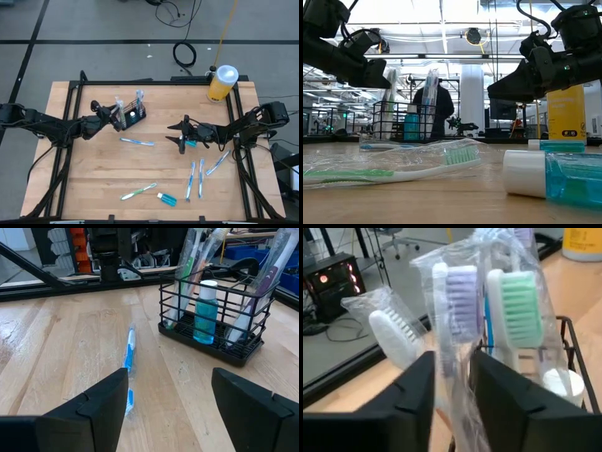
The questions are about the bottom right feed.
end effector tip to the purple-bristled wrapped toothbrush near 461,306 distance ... 0.03 metres
